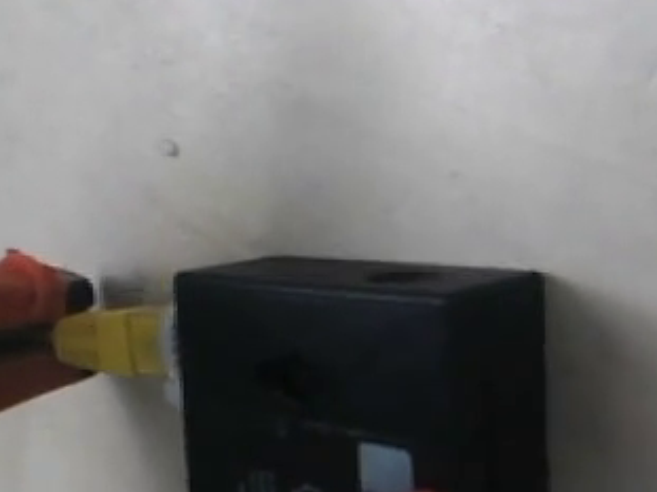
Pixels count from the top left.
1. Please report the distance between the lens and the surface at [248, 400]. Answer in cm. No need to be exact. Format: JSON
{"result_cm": 14}
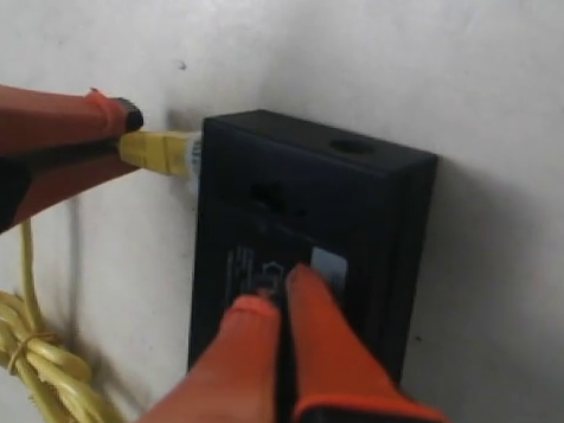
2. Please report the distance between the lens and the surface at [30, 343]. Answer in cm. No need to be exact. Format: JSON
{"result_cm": 25}
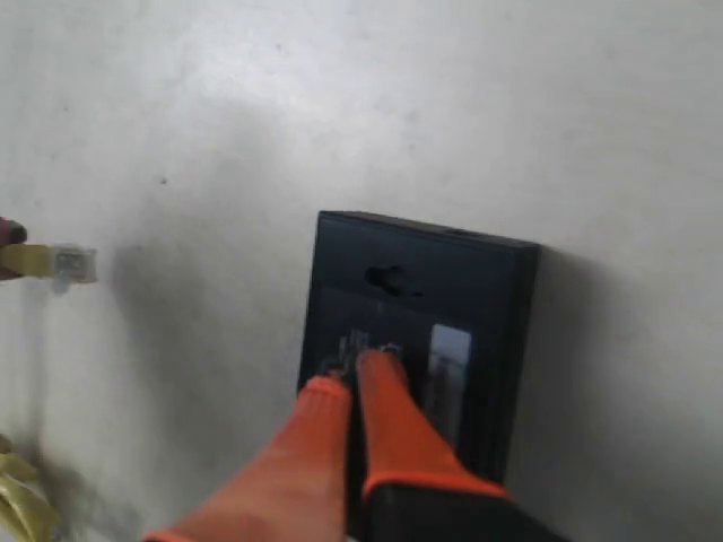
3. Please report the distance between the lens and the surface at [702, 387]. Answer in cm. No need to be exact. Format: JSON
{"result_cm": 12}
